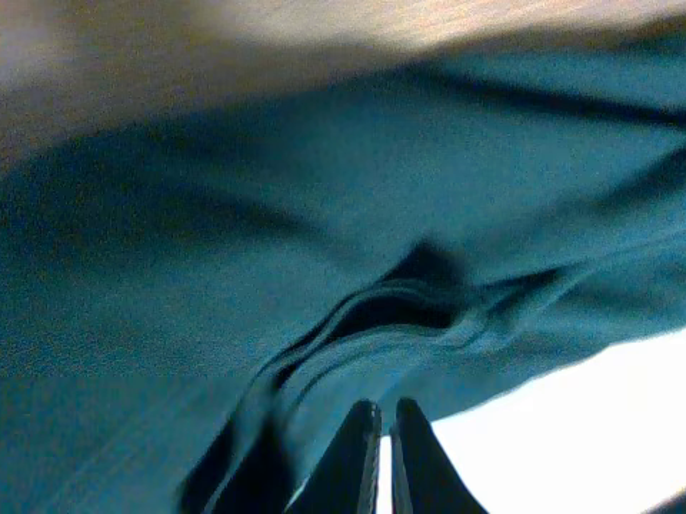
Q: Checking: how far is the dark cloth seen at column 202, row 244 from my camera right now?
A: From the look of it, the dark cloth seen at column 202, row 244 is 163 mm from the camera.
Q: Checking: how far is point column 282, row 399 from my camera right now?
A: From the look of it, point column 282, row 399 is 196 mm from the camera.
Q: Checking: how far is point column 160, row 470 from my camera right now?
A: From the look of it, point column 160, row 470 is 191 mm from the camera.
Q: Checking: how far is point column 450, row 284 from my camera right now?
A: From the look of it, point column 450, row 284 is 197 mm from the camera.
